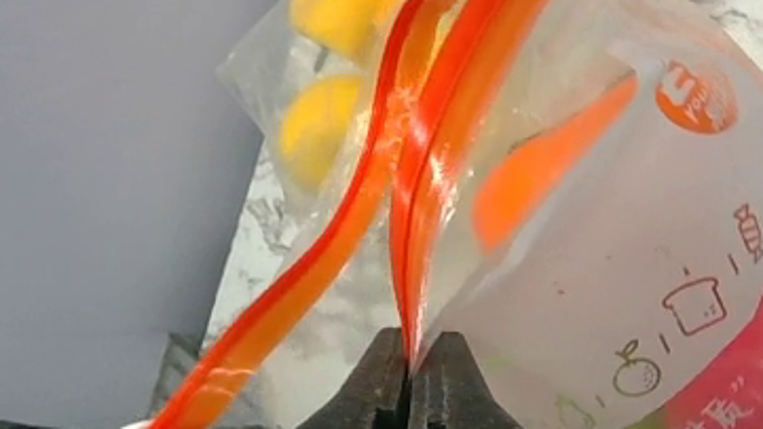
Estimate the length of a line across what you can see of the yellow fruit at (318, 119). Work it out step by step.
Actual span ≈ 6.9 cm
Edges: (289, 177), (341, 75)
Span in the image = √((341 − 289)² + (177 − 75)²) = 114 px
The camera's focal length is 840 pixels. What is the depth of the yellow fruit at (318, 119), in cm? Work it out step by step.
Depth = focal length × actual span / span in the image = 840 × 6.9 / 114 = 50.8 cm
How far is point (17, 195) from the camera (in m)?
0.602
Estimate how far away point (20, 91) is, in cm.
58.1
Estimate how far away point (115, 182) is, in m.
0.644
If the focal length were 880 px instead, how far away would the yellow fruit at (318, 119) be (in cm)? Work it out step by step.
Depth = focal length × actual span / span in the image = 880 × 6.9 / 114 = 53.3 cm
